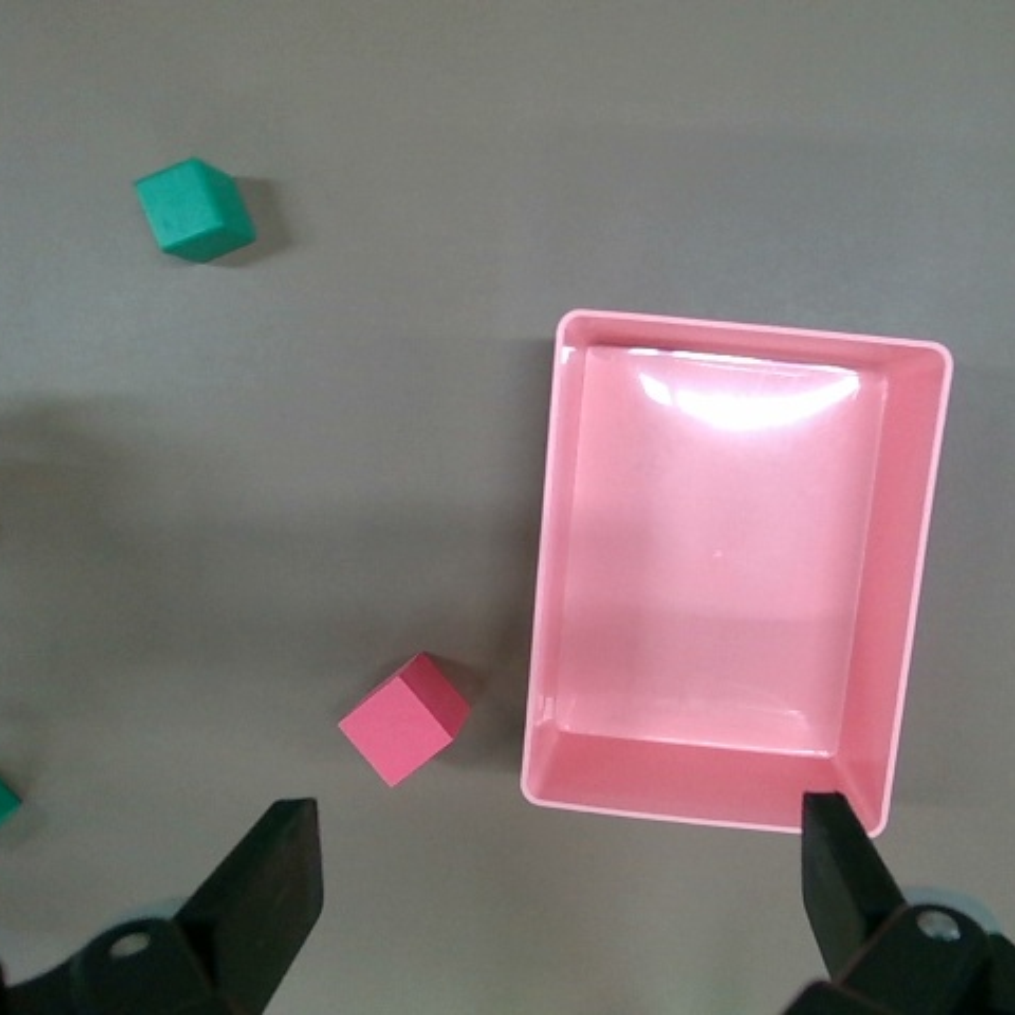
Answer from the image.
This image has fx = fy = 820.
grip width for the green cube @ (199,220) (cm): 6.2
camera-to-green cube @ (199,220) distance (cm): 54.7
